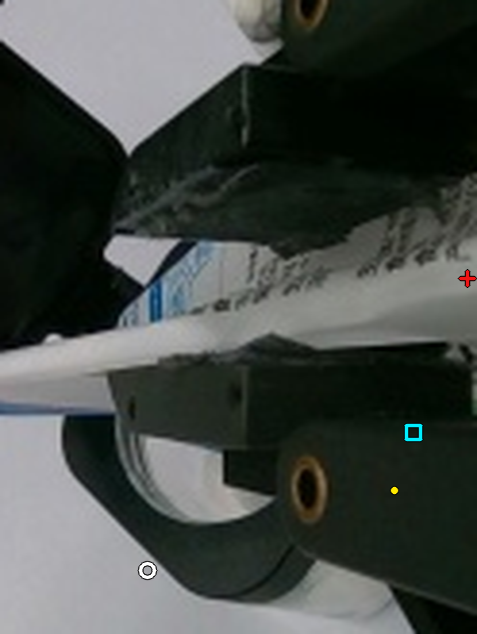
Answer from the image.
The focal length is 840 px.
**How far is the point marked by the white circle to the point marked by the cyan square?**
0.229 m.

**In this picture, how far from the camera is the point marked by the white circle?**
0.275 m.

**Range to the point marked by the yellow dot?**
0.065 m.

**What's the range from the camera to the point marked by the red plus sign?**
0.083 m.

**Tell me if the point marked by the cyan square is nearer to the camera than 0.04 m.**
No.

